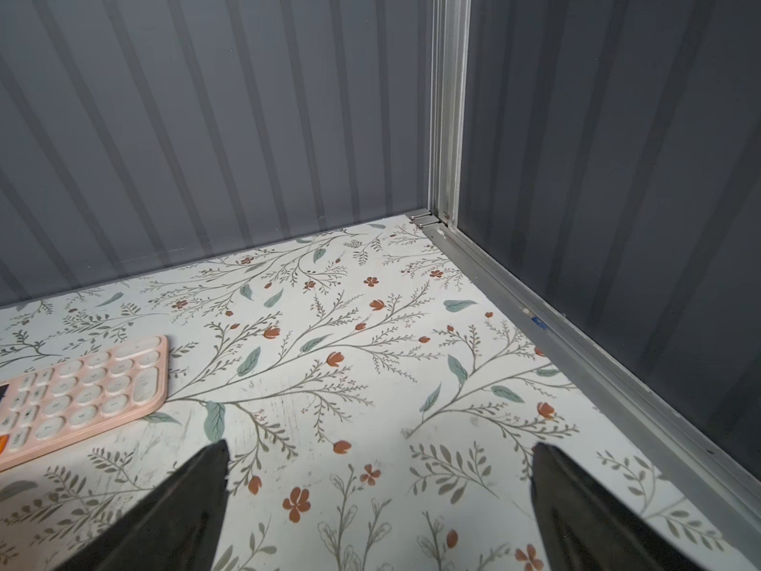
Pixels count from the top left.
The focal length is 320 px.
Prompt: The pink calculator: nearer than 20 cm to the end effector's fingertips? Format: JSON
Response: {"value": false}

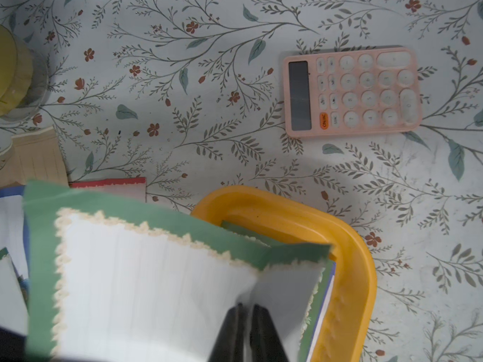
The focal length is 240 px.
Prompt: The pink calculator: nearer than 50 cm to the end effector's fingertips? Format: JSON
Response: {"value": true}

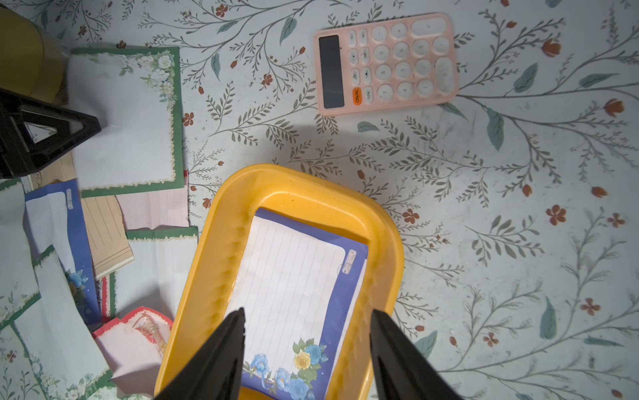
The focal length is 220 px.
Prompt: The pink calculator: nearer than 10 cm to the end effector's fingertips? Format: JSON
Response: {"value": false}

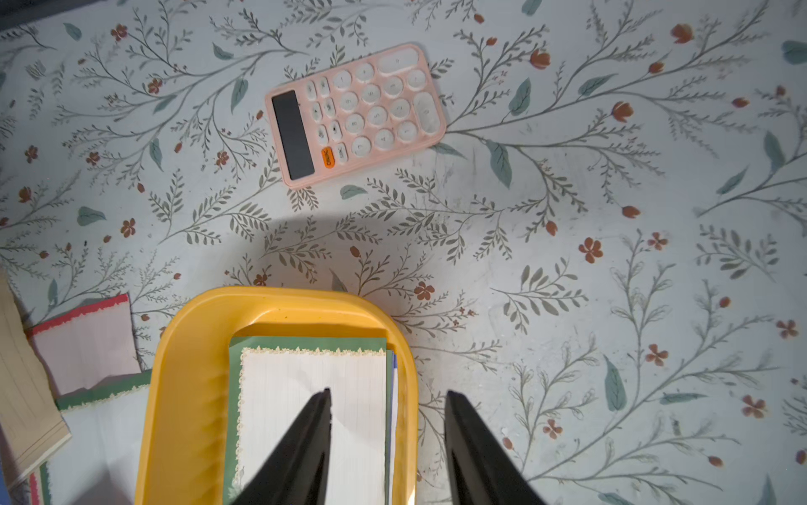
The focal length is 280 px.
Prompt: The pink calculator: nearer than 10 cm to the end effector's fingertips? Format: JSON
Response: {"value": false}

